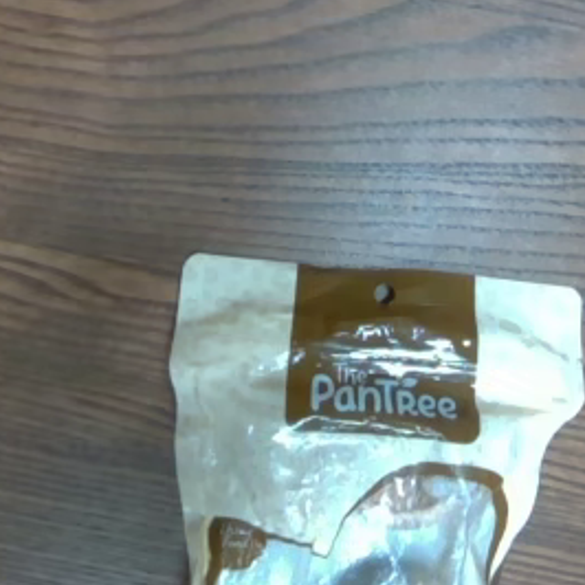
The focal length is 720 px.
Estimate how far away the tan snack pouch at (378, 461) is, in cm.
27.8
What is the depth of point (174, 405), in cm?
28.1
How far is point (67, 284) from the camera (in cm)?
27.6
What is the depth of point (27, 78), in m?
0.270
